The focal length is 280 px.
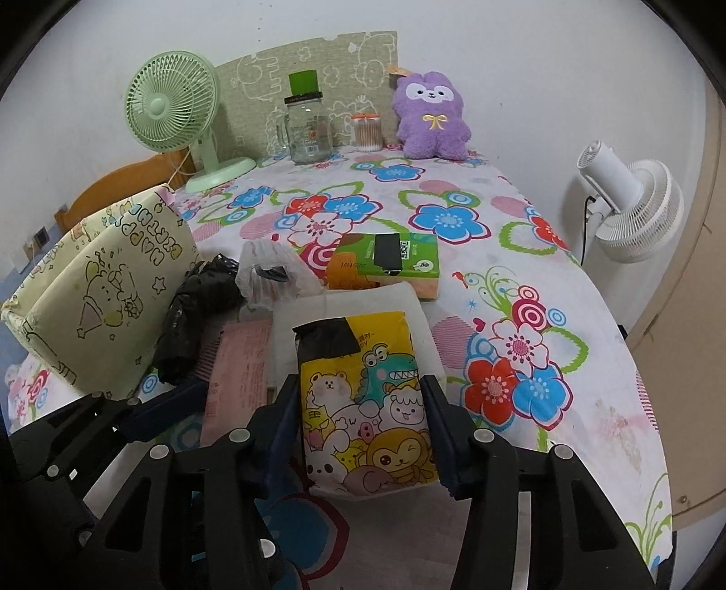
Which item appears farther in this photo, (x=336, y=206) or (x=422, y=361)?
(x=336, y=206)

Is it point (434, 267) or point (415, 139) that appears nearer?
point (434, 267)

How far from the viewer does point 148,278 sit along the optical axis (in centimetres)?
15.5

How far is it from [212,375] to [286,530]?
0.313ft

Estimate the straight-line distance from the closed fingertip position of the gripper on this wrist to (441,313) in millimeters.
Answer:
77

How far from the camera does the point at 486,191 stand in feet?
1.050

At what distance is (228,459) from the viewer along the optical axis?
0.065m

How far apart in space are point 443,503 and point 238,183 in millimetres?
555

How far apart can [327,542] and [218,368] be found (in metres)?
0.112

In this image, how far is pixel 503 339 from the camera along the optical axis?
15.6cm

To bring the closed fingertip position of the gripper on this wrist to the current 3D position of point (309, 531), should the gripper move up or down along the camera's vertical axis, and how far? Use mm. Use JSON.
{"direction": "down", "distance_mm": 59}

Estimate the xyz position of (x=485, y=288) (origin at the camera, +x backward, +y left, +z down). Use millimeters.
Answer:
(-188, -90, -16)

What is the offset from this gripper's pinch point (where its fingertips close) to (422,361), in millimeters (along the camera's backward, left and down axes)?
(-3, -29, -12)

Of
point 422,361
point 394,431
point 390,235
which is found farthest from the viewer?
point 390,235

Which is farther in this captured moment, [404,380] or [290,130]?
[290,130]

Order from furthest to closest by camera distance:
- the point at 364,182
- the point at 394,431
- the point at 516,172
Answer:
the point at 516,172 > the point at 364,182 > the point at 394,431

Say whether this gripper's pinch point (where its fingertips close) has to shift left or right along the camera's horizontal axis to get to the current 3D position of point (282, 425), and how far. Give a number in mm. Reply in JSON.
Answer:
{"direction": "left", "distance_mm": 27}

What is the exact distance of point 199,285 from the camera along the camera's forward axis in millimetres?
169

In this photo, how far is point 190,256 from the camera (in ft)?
0.646

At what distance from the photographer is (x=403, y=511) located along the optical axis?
0.317 ft

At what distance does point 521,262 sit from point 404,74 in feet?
1.614

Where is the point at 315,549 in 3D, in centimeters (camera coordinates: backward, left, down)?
(-8.6, 1.9, 10.1)

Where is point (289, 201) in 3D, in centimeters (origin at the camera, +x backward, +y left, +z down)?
(-33.7, 9.3, -14.3)

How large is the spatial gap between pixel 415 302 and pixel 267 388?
93mm

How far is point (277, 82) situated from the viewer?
461mm

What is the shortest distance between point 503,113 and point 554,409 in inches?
25.43

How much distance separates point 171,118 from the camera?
12.78 inches
